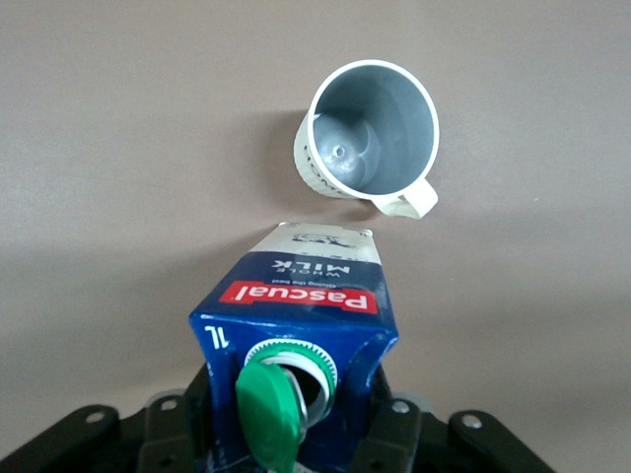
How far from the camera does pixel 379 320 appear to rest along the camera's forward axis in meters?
0.12

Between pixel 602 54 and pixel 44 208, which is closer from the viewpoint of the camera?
pixel 44 208

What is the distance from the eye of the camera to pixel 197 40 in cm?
29.4

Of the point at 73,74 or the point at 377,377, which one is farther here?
the point at 73,74

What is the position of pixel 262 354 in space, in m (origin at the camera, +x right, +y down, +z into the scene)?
(-0.017, 0.034, 0.116)

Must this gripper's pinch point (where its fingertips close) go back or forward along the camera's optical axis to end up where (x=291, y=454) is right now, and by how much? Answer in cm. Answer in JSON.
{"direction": "back", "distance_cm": 5.3}

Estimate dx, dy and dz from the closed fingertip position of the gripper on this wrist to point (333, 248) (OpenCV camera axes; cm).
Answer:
(1.8, -5.8, 2.9)

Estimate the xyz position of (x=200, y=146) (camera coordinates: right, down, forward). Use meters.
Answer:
(-0.093, -0.075, 0.301)

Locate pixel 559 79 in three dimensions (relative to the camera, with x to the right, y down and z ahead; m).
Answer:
(0.225, -0.151, 0.353)

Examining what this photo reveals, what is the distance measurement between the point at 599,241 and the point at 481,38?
229mm

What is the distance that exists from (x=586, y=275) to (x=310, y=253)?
334 millimetres

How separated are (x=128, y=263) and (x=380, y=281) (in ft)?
0.73

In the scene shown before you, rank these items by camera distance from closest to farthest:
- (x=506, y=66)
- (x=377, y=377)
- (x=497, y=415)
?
1. (x=377, y=377)
2. (x=506, y=66)
3. (x=497, y=415)

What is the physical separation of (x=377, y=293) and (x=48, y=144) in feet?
0.91

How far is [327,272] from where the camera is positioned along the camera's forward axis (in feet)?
0.52

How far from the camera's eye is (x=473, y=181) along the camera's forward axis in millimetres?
346

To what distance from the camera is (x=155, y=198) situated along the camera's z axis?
298mm

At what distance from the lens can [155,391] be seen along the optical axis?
31.1 centimetres

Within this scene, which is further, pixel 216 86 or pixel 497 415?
pixel 497 415

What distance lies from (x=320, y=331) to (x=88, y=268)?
0.829 ft

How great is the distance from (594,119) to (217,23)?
0.35 m

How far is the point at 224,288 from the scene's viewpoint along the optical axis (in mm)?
137

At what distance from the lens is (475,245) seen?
352 millimetres

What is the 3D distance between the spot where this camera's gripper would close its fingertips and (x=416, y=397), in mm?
229

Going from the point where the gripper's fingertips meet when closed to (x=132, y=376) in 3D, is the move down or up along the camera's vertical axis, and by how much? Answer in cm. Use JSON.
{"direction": "down", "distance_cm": 4.8}

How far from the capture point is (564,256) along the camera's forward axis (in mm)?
370

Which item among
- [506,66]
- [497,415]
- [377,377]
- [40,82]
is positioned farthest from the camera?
[497,415]
